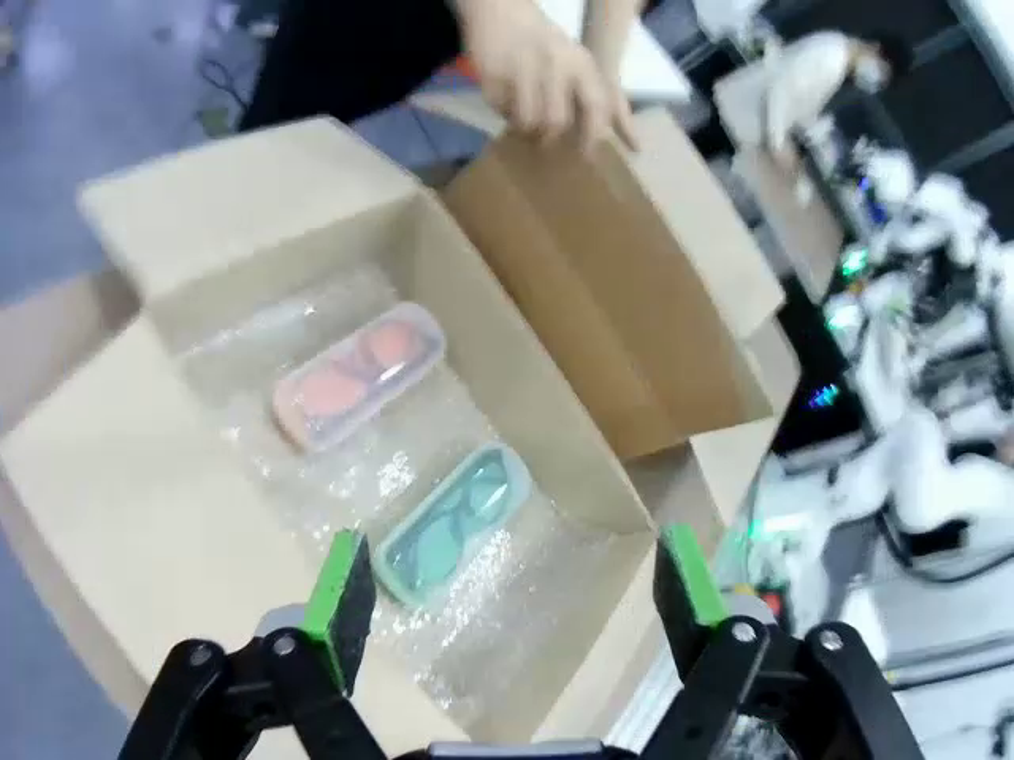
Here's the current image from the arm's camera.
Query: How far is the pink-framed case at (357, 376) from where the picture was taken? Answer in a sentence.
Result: The distance between the camera and the pink-framed case at (357, 376) comes out to 443 millimetres.
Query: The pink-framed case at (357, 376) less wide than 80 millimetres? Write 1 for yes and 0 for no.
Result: 1
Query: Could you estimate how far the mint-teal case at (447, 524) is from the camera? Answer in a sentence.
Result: As far as I can tell, the mint-teal case at (447, 524) is 433 millimetres from the camera.
